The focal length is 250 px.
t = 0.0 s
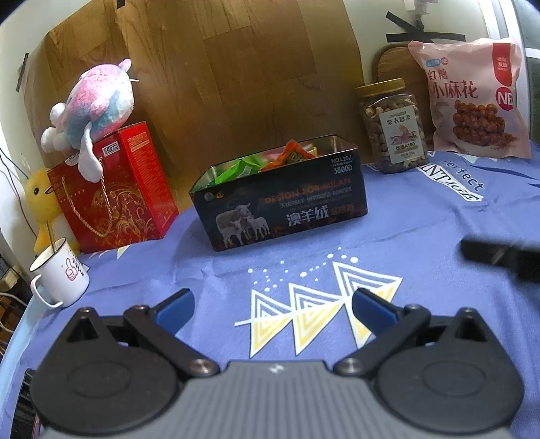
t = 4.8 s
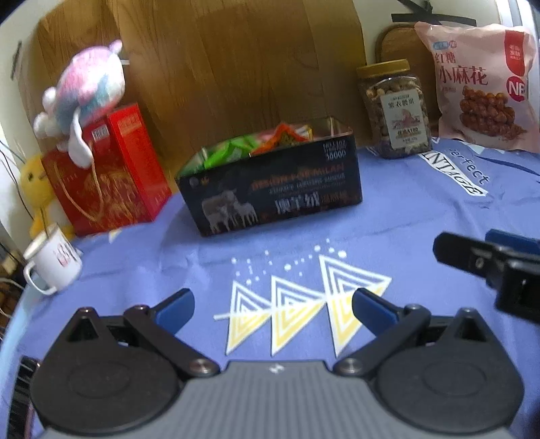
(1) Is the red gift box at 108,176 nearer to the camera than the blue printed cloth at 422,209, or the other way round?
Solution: The blue printed cloth
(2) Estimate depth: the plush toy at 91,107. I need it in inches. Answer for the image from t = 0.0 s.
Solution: About 10.0 inches
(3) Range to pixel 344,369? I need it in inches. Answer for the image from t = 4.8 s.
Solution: About 2.3 inches
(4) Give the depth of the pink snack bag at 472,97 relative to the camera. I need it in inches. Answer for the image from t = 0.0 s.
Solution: About 11.3 inches
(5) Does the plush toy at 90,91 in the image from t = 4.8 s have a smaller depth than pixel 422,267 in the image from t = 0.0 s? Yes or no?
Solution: No
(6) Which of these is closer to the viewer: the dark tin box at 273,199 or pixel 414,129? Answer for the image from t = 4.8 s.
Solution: The dark tin box at 273,199
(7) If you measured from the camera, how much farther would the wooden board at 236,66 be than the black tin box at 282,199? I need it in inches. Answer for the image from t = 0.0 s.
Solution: About 3.3 inches
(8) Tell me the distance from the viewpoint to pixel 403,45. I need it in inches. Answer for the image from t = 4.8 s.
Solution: About 12.4 inches
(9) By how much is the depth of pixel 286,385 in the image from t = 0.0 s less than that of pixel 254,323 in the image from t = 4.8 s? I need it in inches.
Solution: 5.4 inches
